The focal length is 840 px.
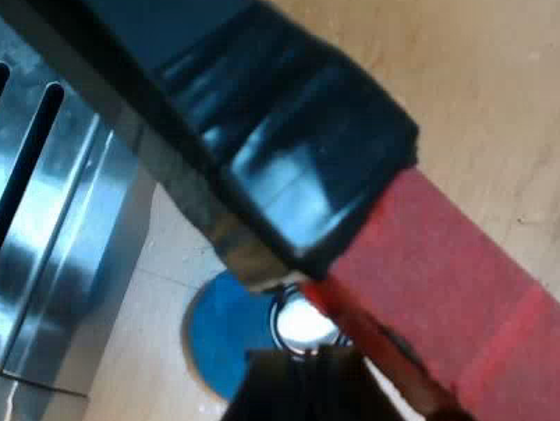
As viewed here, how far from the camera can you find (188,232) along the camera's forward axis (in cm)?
29.3

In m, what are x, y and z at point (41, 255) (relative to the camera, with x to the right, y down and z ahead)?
(-0.064, 0.012, 0.226)

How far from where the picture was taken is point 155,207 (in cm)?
29.2

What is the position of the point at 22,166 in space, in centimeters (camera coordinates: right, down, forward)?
(-6.9, -1.2, 22.9)

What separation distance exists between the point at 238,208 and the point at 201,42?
2.2 centimetres

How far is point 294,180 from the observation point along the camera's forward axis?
103 millimetres

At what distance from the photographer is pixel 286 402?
0.097 metres

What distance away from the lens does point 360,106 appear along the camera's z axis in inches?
4.21

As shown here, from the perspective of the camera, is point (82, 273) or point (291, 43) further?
point (82, 273)

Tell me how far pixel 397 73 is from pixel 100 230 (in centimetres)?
14.4

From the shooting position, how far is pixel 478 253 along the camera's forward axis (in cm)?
10.6

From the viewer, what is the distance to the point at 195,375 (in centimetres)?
28.3

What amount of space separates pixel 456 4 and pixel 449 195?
0.256 feet

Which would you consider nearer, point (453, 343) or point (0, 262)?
point (453, 343)

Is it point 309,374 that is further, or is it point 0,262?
point 0,262

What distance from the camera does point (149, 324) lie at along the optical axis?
28.3 cm

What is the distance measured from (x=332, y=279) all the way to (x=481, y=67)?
0.825 feet

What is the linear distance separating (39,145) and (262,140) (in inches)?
5.64

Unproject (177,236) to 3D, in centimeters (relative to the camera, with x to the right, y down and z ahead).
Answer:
(-3.5, 0.9, 29.2)

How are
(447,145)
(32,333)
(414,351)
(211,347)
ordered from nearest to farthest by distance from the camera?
(414,351)
(32,333)
(211,347)
(447,145)

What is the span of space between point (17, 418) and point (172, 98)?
14.5cm

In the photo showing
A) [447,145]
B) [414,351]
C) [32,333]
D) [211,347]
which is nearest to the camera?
[414,351]

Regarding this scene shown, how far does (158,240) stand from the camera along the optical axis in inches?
11.40
